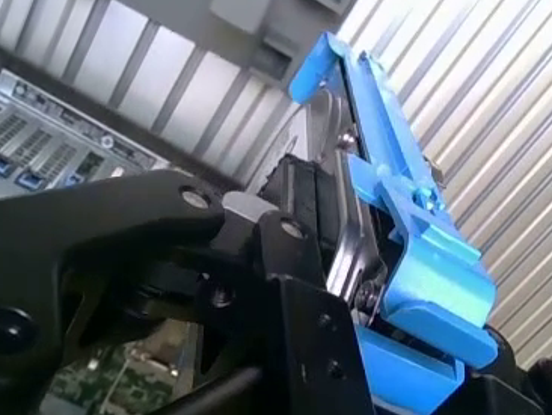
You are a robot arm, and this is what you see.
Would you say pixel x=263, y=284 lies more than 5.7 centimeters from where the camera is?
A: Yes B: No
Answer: A
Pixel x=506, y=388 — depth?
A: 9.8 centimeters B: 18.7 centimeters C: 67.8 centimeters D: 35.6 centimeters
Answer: A
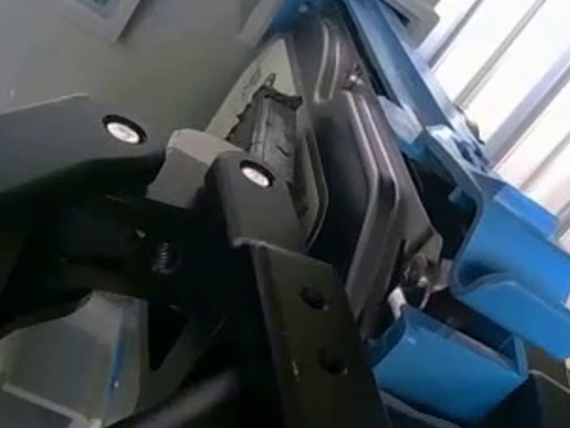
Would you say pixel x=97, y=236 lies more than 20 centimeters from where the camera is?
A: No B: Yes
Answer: A
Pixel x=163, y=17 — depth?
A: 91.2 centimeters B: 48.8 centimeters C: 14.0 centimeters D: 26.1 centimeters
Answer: D
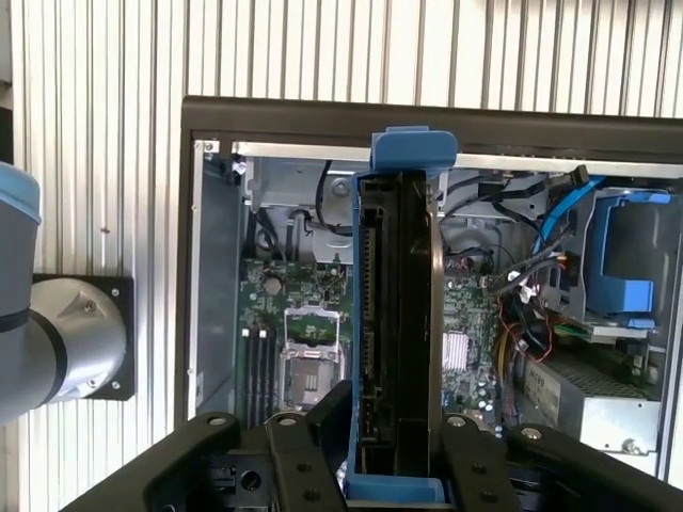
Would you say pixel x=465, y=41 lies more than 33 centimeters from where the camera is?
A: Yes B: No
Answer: A
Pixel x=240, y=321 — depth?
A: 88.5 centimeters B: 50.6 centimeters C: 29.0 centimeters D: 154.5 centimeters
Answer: B
